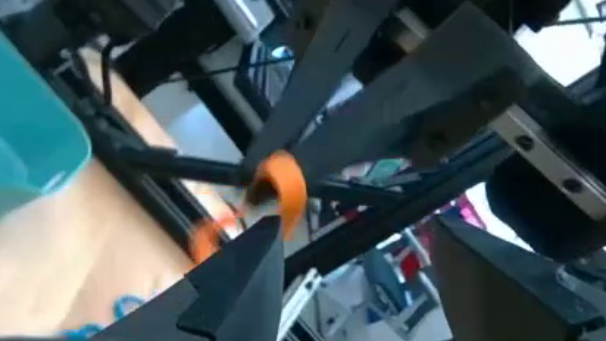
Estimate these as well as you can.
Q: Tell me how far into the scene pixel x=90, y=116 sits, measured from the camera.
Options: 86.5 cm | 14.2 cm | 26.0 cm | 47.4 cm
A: 47.4 cm
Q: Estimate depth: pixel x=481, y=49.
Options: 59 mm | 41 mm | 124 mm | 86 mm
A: 124 mm
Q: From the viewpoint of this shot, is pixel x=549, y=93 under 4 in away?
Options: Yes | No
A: No
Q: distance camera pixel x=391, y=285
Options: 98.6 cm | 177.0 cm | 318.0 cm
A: 318.0 cm
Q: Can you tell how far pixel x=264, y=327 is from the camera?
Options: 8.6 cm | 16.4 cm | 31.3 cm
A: 8.6 cm
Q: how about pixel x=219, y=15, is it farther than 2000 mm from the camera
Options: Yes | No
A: No
